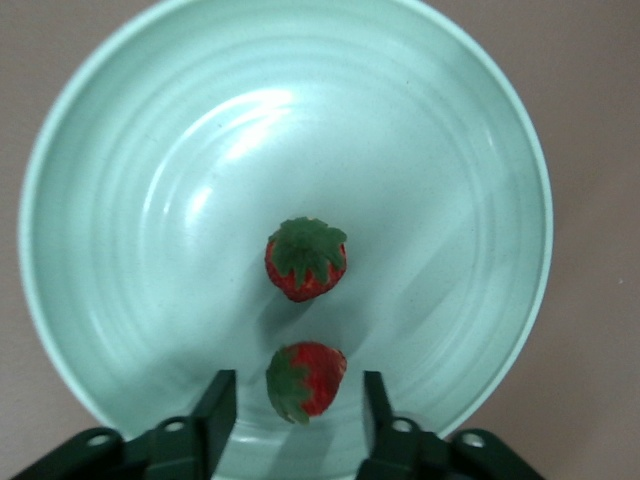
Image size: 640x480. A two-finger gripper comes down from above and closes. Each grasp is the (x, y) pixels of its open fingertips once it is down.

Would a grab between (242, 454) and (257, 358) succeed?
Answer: No

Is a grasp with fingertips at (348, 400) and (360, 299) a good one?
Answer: No

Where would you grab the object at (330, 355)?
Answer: [[268, 327], [336, 406]]

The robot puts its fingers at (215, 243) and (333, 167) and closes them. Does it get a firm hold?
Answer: No

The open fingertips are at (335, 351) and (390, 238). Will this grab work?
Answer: No

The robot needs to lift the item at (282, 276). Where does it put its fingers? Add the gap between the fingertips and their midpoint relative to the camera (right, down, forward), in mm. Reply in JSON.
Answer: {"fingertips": [[246, 290], [362, 219]], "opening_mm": 55, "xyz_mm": [-7, 4, 159]}

